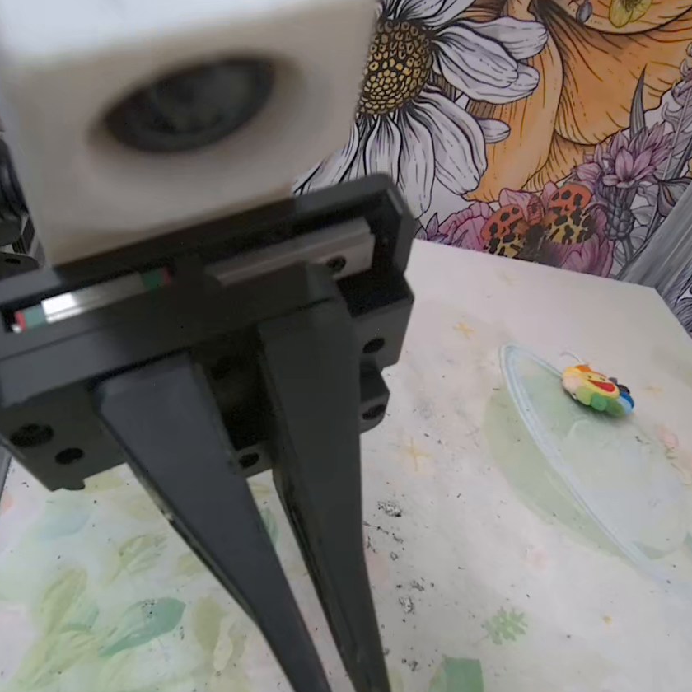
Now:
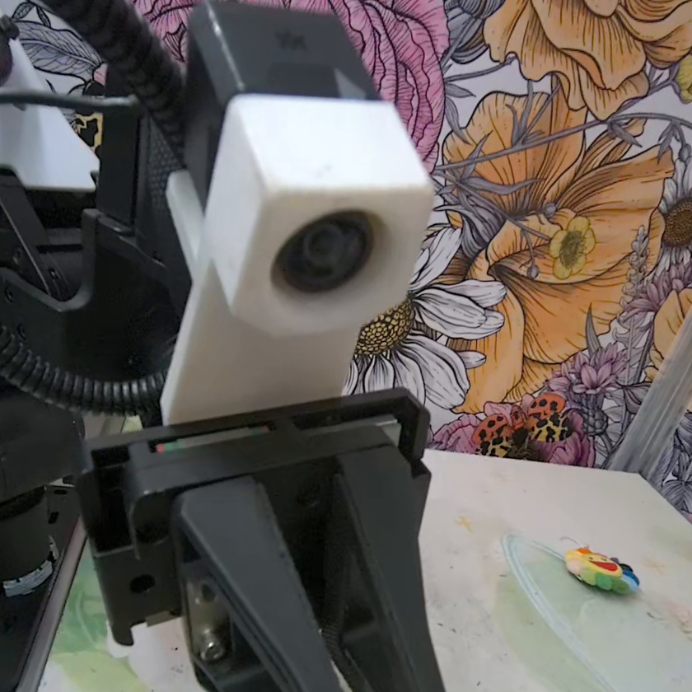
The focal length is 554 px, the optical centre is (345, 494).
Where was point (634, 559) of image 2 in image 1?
[633, 381]
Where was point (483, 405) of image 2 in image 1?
[498, 192]
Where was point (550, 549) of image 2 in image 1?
[549, 365]
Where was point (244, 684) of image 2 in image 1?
moved
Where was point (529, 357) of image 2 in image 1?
[560, 133]
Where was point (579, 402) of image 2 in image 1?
[607, 197]
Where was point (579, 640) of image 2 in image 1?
[563, 459]
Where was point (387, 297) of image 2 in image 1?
moved
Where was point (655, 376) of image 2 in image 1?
out of view
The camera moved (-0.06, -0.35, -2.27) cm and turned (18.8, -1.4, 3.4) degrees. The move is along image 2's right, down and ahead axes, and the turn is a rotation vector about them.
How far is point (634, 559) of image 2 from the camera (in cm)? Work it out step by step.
Same point in image 1: (633, 381)
Lens distortion: small, but non-square pixels can throw off triangulation
Depth by eye ≈ 61.6 cm
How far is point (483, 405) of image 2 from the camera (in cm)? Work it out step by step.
Same point in image 1: (498, 192)
Lens distortion: small, but non-square pixels can throw off triangulation
Depth by eye ≈ 76.8 cm
